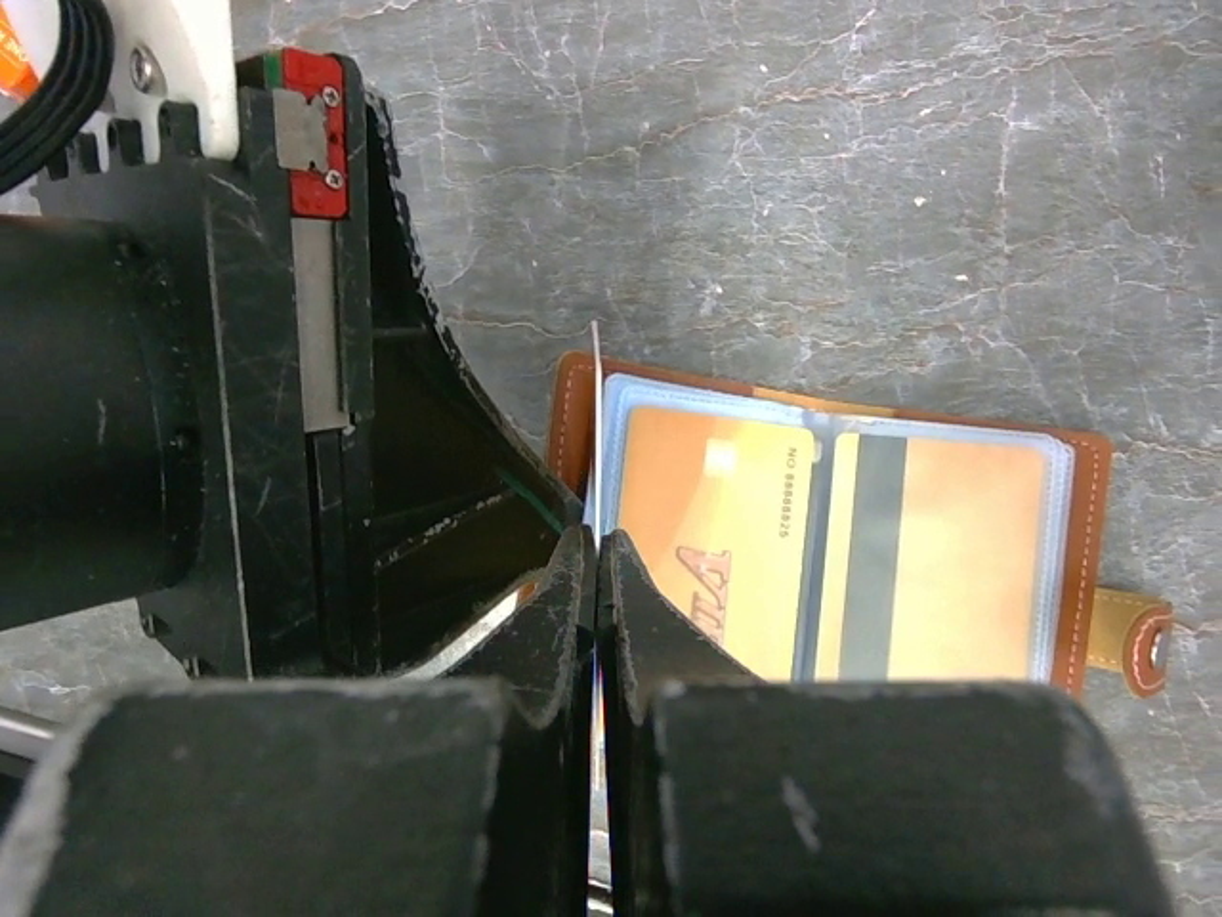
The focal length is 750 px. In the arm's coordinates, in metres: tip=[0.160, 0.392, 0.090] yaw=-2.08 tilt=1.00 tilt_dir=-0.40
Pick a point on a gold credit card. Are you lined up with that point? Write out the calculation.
Gold credit card: at (715, 491)
Spot straight below the gripper: (641, 546)
Offset right in the picture ≈ 0.023 m
Offset up in the picture ≈ 0.015 m
Picture right, in the arm's axes = (cos(yaw), sin(yaw)) = (cos(-2.08), sin(-2.08)) = (-0.487, -0.873)
Picture up, in the arm's axes = (-sin(yaw), cos(yaw)) = (0.873, -0.487)
Move = offset right × picture right + offset up × picture up = 0.023 × (-0.487, -0.873) + 0.015 × (0.873, -0.487) = (0.002, -0.027) m
Target = tip + move = (0.160, 0.392) + (0.002, -0.027) = (0.162, 0.365) m
Length of the move = √(0.002² + (-0.027)²) = 0.027 m
Lined up (within 0.02 m)? 0.027 ≥ 0.02, so no
